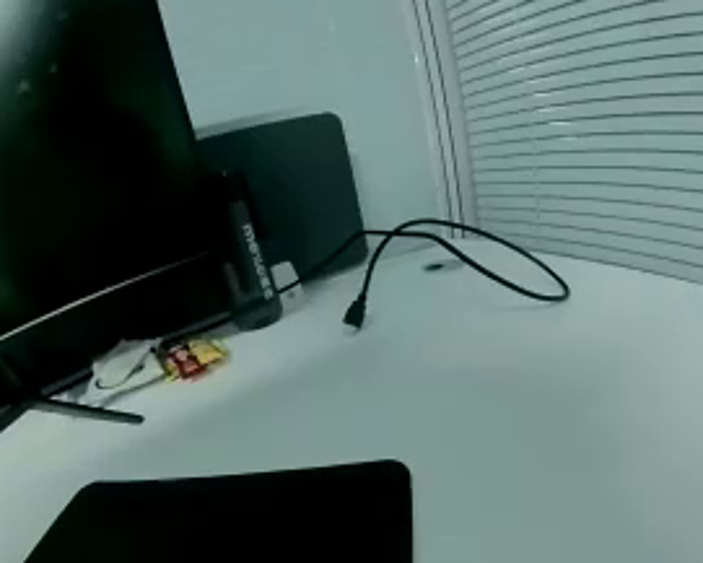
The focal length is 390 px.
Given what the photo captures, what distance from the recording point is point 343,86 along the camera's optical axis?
642 mm

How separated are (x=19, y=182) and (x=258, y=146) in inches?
11.85

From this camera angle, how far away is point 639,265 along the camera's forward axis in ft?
1.524

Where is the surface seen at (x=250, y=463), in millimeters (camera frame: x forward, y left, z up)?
(239, 70, -120)

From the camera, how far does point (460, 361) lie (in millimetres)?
313

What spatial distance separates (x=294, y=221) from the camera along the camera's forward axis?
1.913 ft

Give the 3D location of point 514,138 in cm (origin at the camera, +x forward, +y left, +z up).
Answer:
(61.7, -25.6, 23.7)

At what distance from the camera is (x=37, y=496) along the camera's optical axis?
0.244 meters

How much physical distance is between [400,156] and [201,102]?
0.334 metres

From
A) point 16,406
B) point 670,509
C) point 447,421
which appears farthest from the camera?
point 16,406

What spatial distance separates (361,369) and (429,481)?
0.149 m

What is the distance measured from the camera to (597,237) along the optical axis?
1.704 feet

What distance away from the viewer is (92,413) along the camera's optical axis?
1.161 feet

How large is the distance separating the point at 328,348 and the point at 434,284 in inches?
7.82

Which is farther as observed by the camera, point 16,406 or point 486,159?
point 486,159

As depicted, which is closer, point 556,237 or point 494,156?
point 556,237

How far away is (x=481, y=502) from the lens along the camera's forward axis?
0.171 m

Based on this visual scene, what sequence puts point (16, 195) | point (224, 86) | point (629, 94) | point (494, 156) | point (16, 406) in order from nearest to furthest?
point (16, 195), point (16, 406), point (629, 94), point (224, 86), point (494, 156)

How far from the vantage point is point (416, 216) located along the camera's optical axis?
73.3 centimetres

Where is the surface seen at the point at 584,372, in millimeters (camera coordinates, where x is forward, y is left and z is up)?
(264, -177, -60)

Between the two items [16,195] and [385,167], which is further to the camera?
[385,167]

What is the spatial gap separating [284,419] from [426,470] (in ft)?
0.417

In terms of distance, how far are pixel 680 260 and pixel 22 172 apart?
71.5 cm
